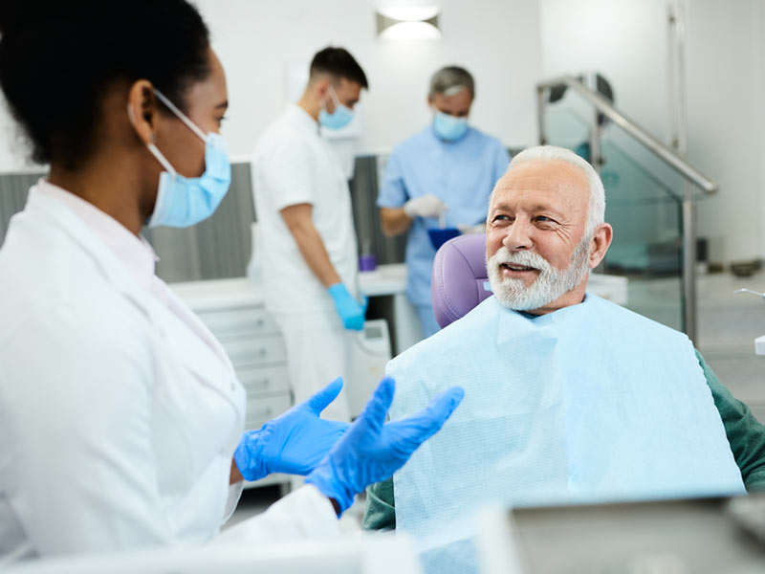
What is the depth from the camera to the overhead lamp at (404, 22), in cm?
333.6
